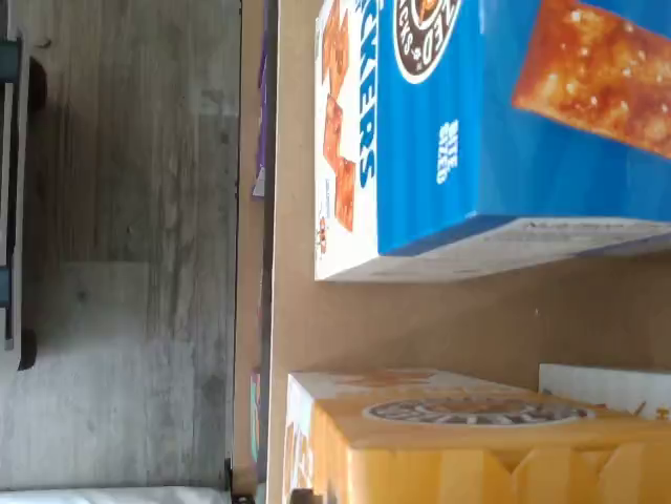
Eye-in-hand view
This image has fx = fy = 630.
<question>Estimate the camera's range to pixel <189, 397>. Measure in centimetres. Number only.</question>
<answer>99.4</answer>
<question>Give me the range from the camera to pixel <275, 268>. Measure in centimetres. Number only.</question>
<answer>32.3</answer>
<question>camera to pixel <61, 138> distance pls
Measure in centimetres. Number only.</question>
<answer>99.6</answer>
